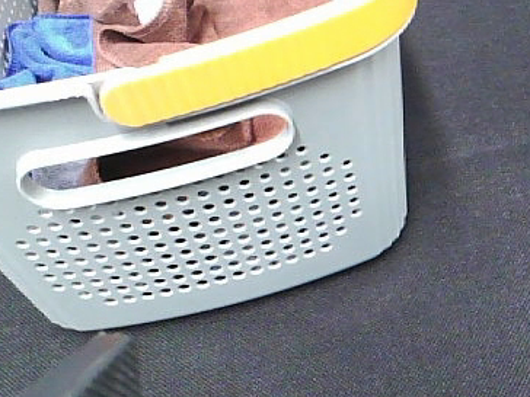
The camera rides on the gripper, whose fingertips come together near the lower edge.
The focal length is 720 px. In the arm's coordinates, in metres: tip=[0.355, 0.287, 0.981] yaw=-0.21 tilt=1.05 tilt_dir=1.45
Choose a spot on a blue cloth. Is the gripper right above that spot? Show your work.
Blue cloth: pixel (50, 44)
Where the gripper would land: below the picture
Error right in the picture ≈ -0.224 m
Error up in the picture ≈ 0.331 m
Picture right, in the arm's axes = (cos(yaw), sin(yaw)) = (cos(-0.21), sin(-0.21)) = (0.978, -0.208)
Picture up, in the arm's axes = (-sin(yaw), cos(yaw)) = (0.208, 0.978)
Move = error right × picture right + error up × picture up = -0.224 × (0.978, -0.208) + 0.331 × (0.208, 0.978) = (-0.150, 0.370) m
Goal = tip + move = (0.355, 0.287) + (-0.150, 0.370) = (0.205, 0.657) m
Length of the move = √((-0.150)² + 0.370²) = 0.399 m
Lined up (within 0.02 m)? 0.399 ≥ 0.02, so no
